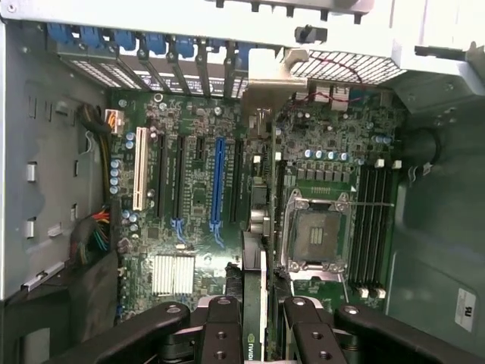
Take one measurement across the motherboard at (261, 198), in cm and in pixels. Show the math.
Real size: about 30.9 cm
Edge pixels: (119, 205), (395, 193)
Size in pixels = sqrt((395 - 119)^2 + (205 - 193)^2) = 276 px
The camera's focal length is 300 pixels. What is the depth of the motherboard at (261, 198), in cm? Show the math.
Depth = focal length * real size / size in pixels = 300 * 30.9 / 276 = 33.6 cm
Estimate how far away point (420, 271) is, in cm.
29.5
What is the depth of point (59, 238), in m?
0.239
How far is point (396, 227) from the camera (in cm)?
34.3
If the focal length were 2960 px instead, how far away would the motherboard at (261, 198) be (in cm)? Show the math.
Depth = focal length * real size / size in pixels = 2960 * 30.9 / 276 = 331.4 cm
